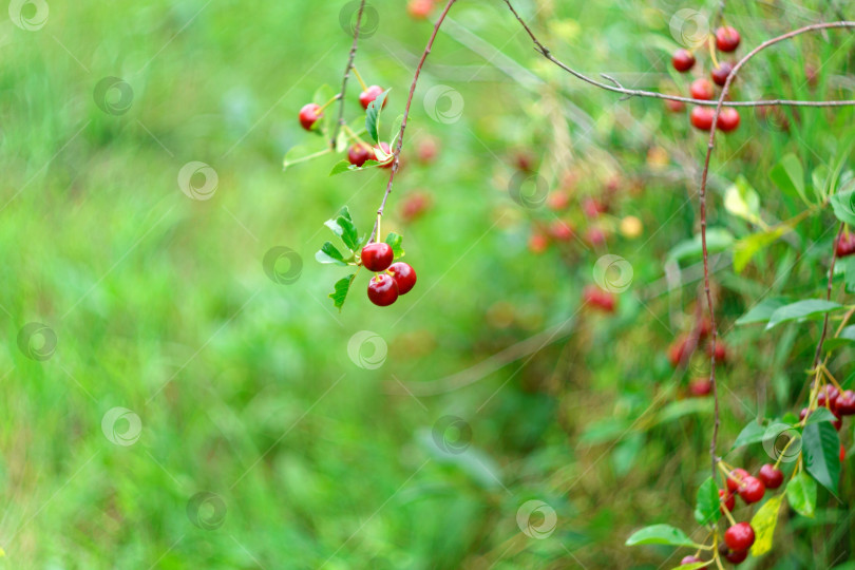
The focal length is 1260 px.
In camera coordinates, the cluster of red cherries located at (706, 86) has a depth of 74.6 centimeters.
The estimated distance from the green leaf located at (801, 310) to the cluster of red cherries located at (706, 86) is 16.8 centimeters.
Seen from the camera, the green leaf located at (801, 310) lies at a depth of 64.6 centimeters.
From the camera's viewpoint, the farther of point (391, 286) and point (659, 18) is point (659, 18).
In camera coordinates, point (278, 439) has a depth of 99.1 centimeters.
The distance from the camera to point (649, 67) is 97.2 centimeters.
